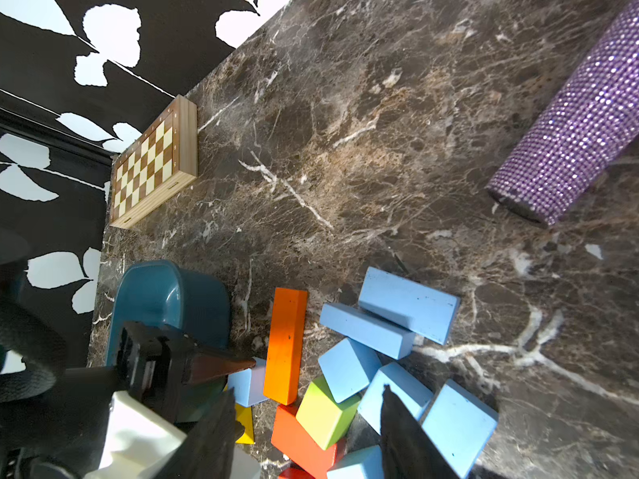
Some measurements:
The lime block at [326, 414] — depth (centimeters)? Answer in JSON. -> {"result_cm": 18.4}
